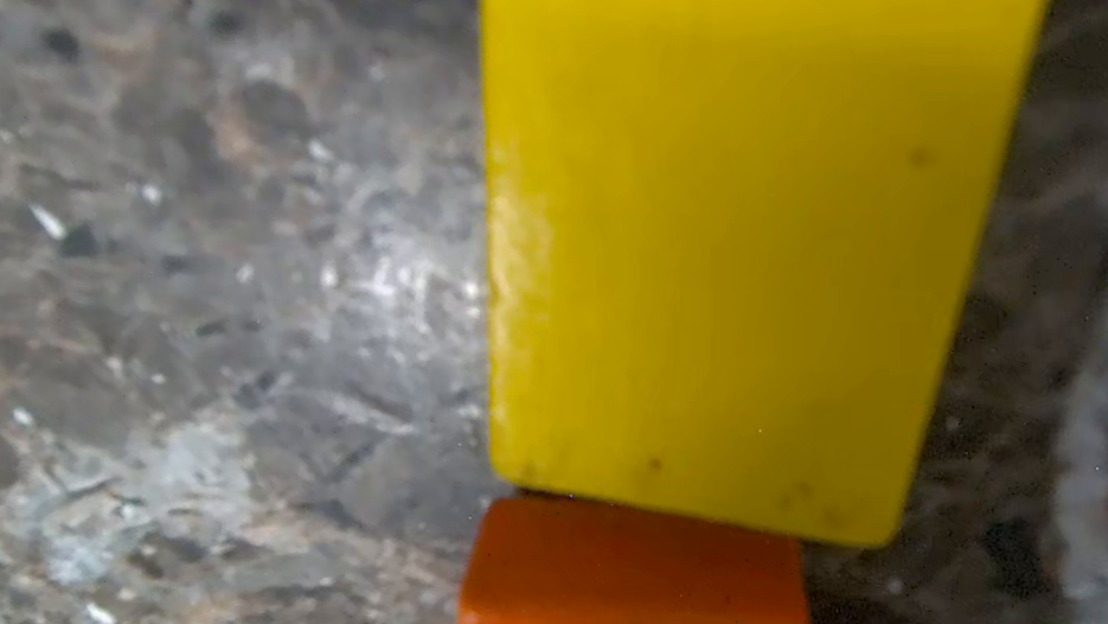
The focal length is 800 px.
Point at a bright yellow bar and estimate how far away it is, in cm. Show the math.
Pixel: (674, 97)
Endpoints: (485, 94), (1017, 94)
Size in pixels = 1017 − 485 = 532 px
Physical size ≈ 2.9 cm
Distance = focal length × physical size ÷ size in pixels = 800 × 2.9 ÷ 532 = 4.4 cm
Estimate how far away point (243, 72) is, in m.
0.07
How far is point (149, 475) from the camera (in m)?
0.09
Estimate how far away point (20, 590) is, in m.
0.10
